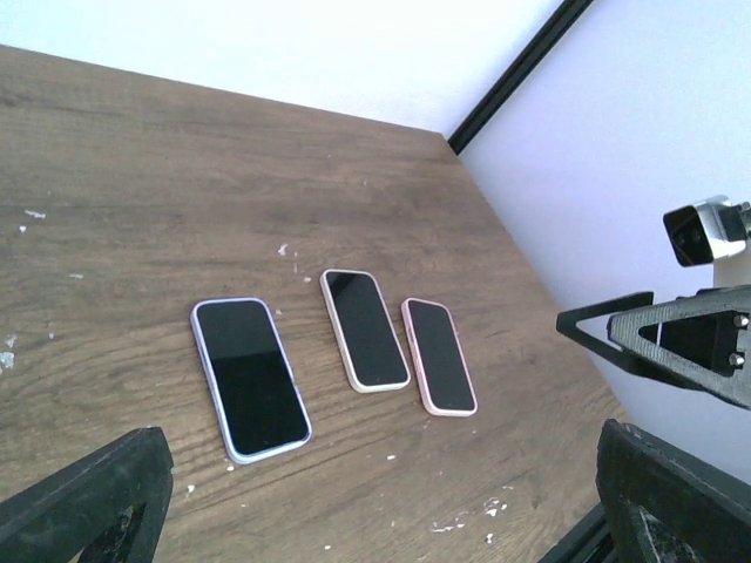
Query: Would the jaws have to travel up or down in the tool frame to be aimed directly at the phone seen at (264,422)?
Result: Down.
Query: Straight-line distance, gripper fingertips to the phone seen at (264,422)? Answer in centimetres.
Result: Roughly 32.5cm.
